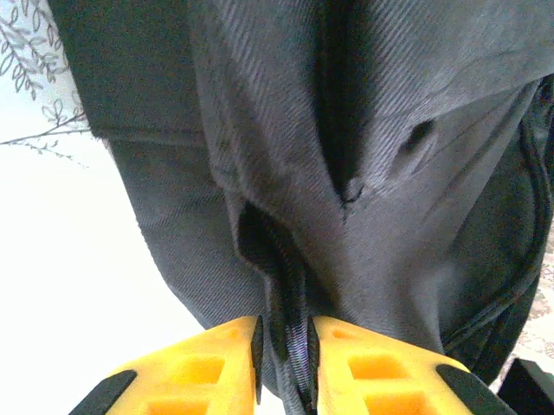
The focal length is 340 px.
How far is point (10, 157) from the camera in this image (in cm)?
12.1

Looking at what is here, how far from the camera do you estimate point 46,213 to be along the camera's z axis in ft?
0.43

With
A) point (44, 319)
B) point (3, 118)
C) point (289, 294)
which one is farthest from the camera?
point (44, 319)

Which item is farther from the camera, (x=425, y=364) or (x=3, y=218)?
(x=3, y=218)

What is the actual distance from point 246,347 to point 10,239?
0.361ft

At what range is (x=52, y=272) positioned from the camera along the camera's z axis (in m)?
0.14

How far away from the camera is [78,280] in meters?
0.14

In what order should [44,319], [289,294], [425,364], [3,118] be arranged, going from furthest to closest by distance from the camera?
[44,319] → [3,118] → [289,294] → [425,364]

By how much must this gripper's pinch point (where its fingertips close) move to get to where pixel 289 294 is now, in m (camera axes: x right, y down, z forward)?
(0.001, -0.011, -0.003)

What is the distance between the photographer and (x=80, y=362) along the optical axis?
15.1 cm

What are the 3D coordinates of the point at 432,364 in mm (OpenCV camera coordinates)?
(29, 30, 64)

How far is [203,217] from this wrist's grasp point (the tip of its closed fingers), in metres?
0.06

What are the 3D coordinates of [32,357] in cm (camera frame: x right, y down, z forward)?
(-10.3, 6.2, 13.9)

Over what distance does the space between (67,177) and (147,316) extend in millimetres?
77

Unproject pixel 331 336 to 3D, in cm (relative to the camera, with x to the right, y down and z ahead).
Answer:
(1.2, 2.9, 7.7)

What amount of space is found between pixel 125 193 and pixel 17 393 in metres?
0.09

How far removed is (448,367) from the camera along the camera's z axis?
0.208 feet

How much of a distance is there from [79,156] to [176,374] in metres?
0.11

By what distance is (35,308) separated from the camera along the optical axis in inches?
5.34

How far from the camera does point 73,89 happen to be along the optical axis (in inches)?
5.04

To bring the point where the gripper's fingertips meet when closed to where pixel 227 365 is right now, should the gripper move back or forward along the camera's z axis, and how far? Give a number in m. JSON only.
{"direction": "back", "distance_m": 0.026}

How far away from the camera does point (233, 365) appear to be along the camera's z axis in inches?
2.61

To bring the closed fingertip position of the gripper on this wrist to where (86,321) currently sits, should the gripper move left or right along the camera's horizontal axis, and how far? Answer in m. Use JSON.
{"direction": "left", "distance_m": 0.088}

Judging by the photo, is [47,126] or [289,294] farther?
[47,126]

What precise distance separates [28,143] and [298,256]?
0.357ft

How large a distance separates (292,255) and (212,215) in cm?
5.0
